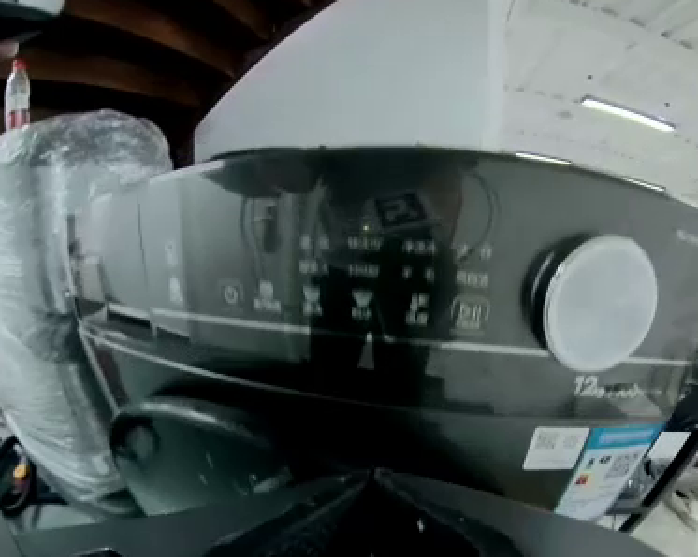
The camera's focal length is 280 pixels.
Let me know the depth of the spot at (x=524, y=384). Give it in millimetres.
129 millimetres
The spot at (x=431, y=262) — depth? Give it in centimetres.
13.4 centimetres
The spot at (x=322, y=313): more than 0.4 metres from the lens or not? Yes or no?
No
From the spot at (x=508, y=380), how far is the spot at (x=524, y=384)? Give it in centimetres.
1.0 centimetres
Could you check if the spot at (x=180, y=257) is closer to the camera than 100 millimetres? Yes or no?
No
